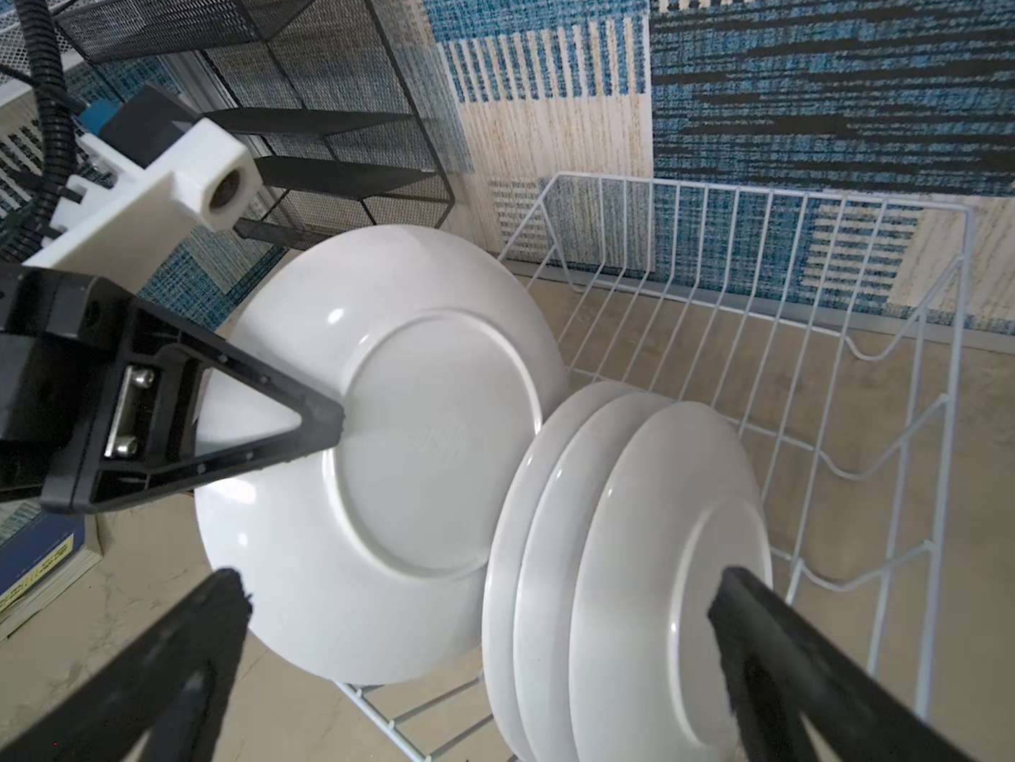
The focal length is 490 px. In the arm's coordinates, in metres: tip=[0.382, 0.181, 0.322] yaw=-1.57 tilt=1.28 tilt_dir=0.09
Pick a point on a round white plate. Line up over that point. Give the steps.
Round white plate: pixel (396, 460)
Where the gripper would land: (581, 730)
Error right in the picture ≈ -0.056 m
Error up in the picture ≈ 0.078 m
Picture right, in the arm's axes = (cos(yaw), sin(yaw)) = (cos(-1.57), sin(-1.57)) = (0.001, -1.000)
Picture up, in the arm's axes = (-sin(yaw), cos(yaw)) = (1.000, 0.001)
Move = error right × picture right + error up × picture up = -0.056 × (0.001, -1.000) + 0.078 × (1.000, 0.001) = (0.078, 0.056) m
Goal = tip + move = (0.382, 0.181) + (0.078, 0.056) = (0.460, 0.237) m
Distance to move = √(0.078² + 0.056²) = 0.096 m
Lined up already (within 0.02 m)? 0.096 ≥ 0.02, so no
